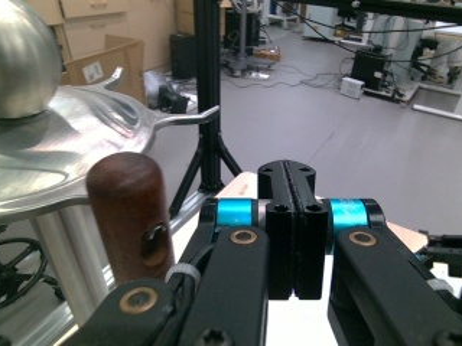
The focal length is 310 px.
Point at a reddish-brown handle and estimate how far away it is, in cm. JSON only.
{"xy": [126, 191], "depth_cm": 7.3}
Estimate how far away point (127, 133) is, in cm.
11.2
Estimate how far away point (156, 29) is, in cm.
291.5
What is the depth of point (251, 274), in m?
0.06
